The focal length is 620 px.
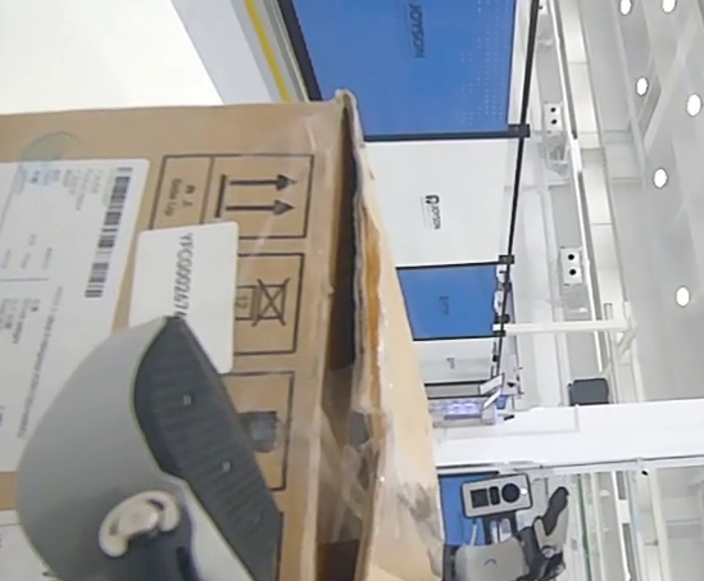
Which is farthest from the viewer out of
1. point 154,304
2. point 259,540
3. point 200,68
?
point 200,68

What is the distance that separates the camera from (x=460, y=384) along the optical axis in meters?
5.775

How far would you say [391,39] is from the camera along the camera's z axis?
8.991 feet

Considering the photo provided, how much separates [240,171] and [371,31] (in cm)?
271.2

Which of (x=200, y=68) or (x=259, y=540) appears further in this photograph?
(x=200, y=68)

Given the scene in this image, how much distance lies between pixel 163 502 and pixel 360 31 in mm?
2865

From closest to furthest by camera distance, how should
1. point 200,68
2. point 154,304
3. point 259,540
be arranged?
point 259,540 → point 154,304 → point 200,68

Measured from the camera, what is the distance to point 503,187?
3520 millimetres

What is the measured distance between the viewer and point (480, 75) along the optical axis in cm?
283.3

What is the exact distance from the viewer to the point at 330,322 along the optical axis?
0.194 m

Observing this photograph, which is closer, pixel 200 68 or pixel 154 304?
pixel 154 304

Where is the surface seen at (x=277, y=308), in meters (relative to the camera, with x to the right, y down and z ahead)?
(-0.022, 0.006, 0.195)

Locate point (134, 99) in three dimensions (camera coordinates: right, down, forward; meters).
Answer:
(-0.133, -0.119, 0.429)

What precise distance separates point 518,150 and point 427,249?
3.515ft

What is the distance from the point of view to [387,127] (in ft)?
10.522

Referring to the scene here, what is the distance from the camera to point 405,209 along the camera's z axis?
3783 mm

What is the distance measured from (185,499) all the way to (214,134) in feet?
0.530

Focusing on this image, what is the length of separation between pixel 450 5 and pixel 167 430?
108.59 inches

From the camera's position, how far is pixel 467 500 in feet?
1.794

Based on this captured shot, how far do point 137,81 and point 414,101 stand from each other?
9.008ft

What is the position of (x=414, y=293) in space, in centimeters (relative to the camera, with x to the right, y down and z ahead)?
(45.9, 1.7, 451.8)

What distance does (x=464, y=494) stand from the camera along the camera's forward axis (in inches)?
21.67
